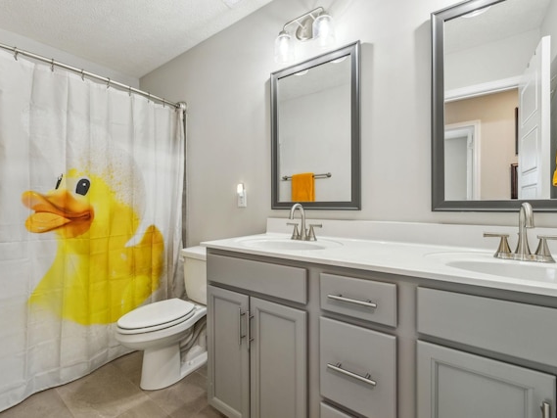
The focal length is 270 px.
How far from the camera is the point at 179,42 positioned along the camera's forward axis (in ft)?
6.93

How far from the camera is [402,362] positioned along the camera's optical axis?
2.63ft

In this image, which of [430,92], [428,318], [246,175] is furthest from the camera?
[246,175]

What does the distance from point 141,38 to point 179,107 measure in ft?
1.75

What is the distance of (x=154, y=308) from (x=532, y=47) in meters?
2.25

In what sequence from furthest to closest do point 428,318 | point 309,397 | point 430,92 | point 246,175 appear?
point 246,175
point 430,92
point 309,397
point 428,318

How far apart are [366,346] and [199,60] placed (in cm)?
229

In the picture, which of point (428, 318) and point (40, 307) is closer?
point (428, 318)

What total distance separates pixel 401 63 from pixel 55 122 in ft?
6.44

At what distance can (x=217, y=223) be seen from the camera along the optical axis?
2.08 metres

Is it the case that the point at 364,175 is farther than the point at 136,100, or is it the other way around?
the point at 136,100

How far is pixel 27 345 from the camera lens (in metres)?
1.50

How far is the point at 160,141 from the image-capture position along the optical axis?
2.14 metres

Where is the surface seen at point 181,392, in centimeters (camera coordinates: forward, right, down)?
(155, -56, 106)

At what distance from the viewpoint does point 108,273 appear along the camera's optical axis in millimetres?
1840

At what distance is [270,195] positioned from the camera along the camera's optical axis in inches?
69.8

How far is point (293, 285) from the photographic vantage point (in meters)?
1.02

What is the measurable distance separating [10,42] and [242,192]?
2.00 metres

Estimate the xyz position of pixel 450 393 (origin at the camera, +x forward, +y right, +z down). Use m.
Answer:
(0.72, 0.47, 0.50)

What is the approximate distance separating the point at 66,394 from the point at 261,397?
1233mm

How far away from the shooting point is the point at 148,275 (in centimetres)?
207

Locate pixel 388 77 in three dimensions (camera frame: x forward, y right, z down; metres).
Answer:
(1.33, 0.55, -0.65)
